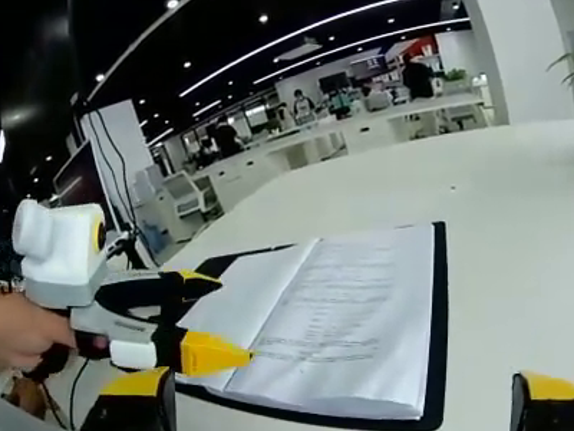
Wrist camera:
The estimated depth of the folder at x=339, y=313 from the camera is 30 cm.
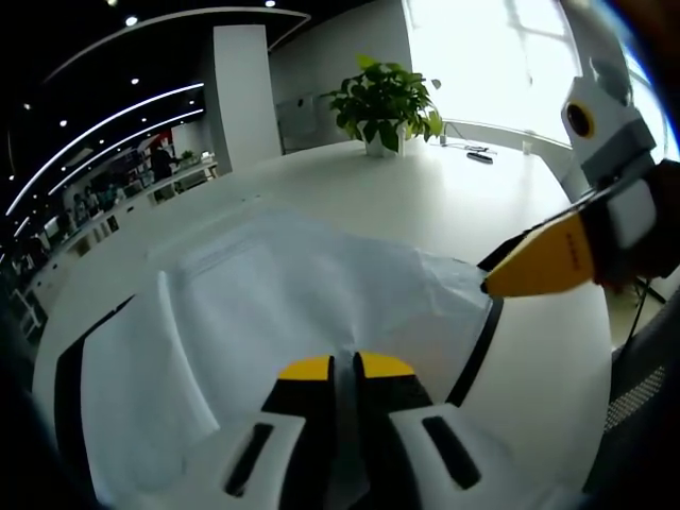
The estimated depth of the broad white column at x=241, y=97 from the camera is 198 cm.
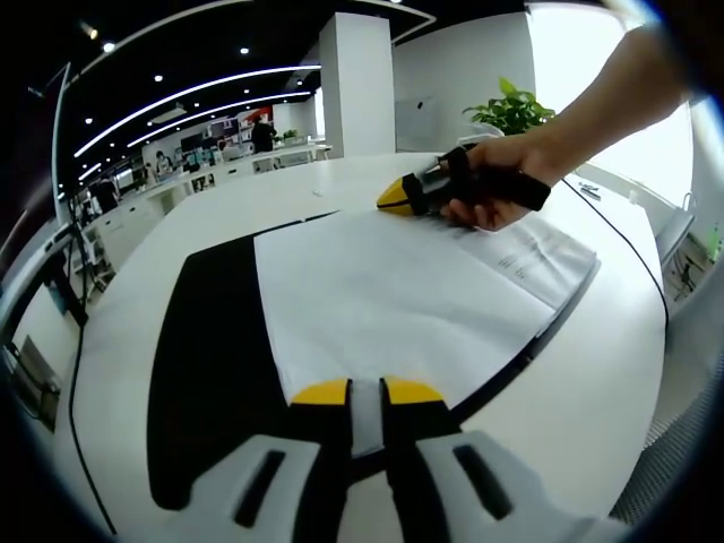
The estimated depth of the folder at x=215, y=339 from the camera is 15 cm.
